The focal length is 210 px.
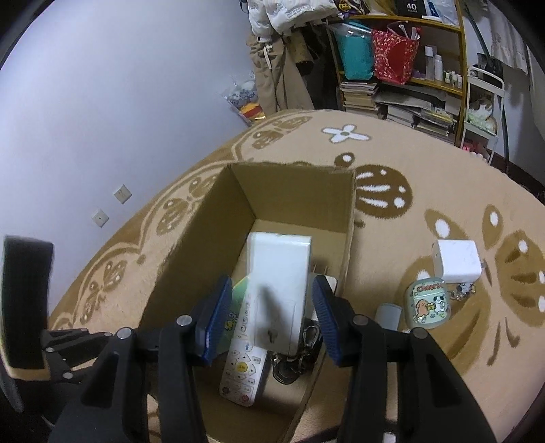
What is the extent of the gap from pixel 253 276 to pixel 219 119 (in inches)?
49.14

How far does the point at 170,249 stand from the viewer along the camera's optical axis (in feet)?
1.095

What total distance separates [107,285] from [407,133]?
2.375ft

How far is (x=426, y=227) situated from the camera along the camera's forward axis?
0.227m

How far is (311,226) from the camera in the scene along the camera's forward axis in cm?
27.6

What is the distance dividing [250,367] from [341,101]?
1230 millimetres

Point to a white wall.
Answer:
(102, 102)

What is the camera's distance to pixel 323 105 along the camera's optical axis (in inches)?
42.94

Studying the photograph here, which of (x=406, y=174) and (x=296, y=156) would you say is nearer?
(x=406, y=174)

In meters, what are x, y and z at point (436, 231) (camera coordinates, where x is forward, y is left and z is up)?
(0.218, -0.222, -0.007)

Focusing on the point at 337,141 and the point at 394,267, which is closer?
the point at 394,267

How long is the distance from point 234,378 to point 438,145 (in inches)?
20.79

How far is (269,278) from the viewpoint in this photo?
16.3cm

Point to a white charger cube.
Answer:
(456, 261)

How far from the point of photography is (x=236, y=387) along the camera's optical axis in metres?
0.164

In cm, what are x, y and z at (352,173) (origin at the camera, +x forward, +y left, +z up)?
(17.9, -7.4, 4.8)

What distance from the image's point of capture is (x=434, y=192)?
0.252 meters

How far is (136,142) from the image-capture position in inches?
35.83

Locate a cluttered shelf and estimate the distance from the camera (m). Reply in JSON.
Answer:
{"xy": [409, 85], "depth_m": 0.666}

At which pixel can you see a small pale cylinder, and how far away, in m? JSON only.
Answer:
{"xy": [388, 315], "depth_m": 0.170}

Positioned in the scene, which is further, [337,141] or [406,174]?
[337,141]
